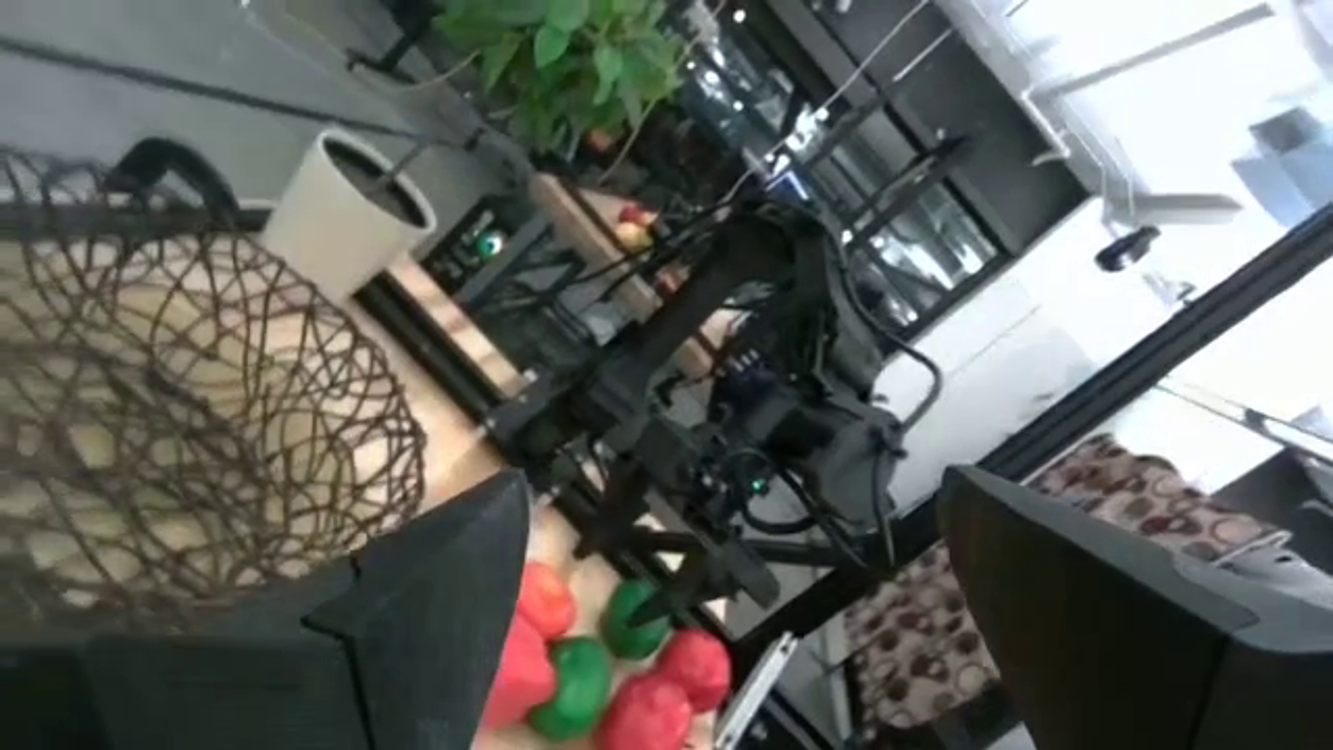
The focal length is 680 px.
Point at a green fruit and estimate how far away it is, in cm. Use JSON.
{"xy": [632, 642], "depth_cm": 68.9}
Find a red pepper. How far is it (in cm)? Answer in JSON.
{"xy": [646, 719], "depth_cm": 56.8}
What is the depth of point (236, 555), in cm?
43.6
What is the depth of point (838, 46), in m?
5.216
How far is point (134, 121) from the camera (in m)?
2.283
